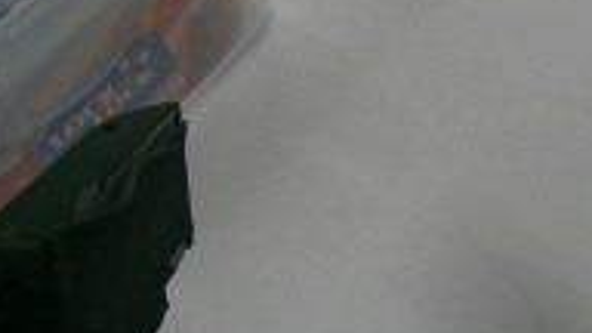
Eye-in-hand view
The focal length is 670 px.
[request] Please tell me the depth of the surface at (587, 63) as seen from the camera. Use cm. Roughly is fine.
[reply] 16 centimetres
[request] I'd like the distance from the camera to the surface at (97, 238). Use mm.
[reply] 73 millimetres
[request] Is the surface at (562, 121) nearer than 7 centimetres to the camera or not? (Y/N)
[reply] N
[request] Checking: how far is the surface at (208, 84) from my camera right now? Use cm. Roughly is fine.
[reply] 18 centimetres
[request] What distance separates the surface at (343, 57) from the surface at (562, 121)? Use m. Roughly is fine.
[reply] 0.06 metres
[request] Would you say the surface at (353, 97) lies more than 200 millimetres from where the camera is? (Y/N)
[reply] N
